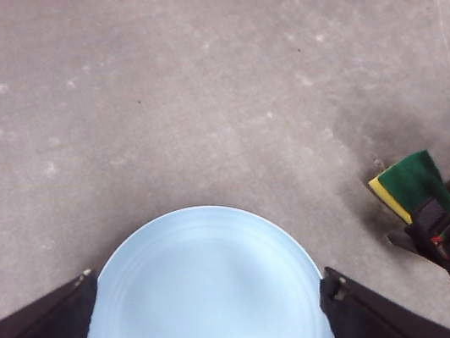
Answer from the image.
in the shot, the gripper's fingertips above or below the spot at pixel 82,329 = above
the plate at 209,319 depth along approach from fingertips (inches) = 6.4
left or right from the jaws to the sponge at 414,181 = right
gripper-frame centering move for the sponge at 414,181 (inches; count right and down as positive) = [7.9, 1.6]
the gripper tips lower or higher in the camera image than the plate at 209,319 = higher
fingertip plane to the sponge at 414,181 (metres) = 0.248
